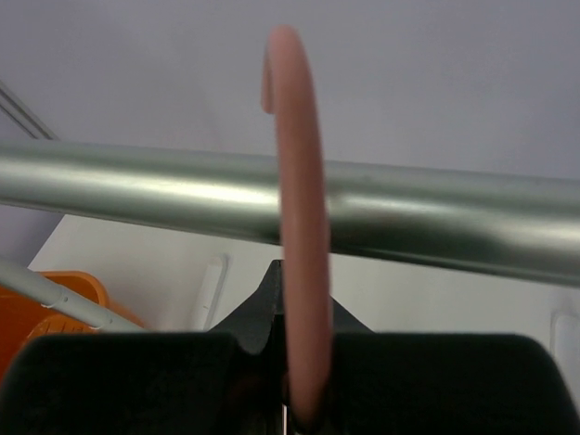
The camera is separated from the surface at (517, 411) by 3 centimetres.
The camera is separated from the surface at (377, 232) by 7 centimetres.
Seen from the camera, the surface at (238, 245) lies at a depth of 69 centimetres.
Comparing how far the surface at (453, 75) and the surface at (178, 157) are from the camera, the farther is the surface at (453, 75).
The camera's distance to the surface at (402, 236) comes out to 7 centimetres.
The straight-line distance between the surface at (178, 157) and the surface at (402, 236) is 5 centimetres.
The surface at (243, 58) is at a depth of 45 centimetres.
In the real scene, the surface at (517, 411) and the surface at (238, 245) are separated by 67 centimetres, point to point.
